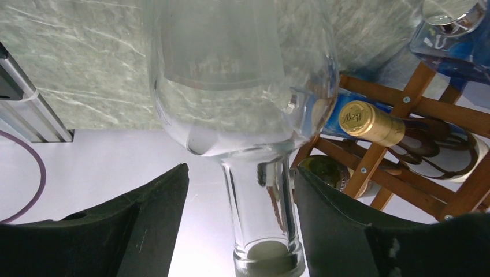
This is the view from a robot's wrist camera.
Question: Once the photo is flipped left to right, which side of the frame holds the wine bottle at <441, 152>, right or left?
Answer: left

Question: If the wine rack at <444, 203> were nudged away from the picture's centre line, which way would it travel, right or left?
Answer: right

